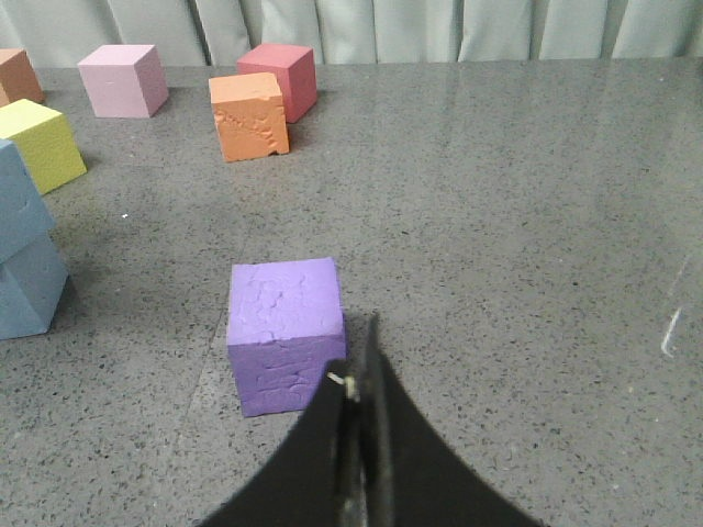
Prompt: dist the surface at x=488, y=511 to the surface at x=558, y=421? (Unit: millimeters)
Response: 254 mm

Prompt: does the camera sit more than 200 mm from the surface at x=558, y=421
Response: Yep

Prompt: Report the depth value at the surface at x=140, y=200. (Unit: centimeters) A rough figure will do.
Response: 47 cm

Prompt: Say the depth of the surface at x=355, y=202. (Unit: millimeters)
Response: 458 mm

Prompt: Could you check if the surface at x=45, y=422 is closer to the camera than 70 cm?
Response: Yep

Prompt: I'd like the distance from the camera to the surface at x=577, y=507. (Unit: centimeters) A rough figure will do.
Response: 25 cm

